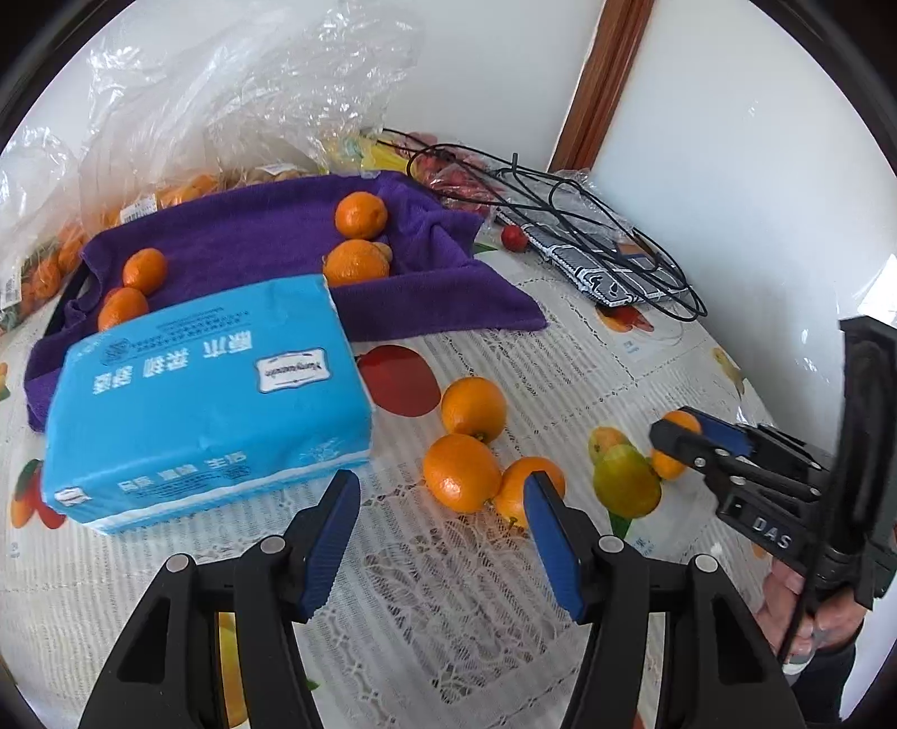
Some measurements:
Of the fruit at (475,408) or the blue tissue pack, which would a left-moving sweep hit last?
The blue tissue pack.
Which side of the orange at (462,474), left or right in the camera view, faces away from the blue tissue pack?
Right.
A time-of-flight sensor at the camera times light round trips. Which gives the longer round trip: the fruit at (475,408) or the blue tissue pack?
The fruit.
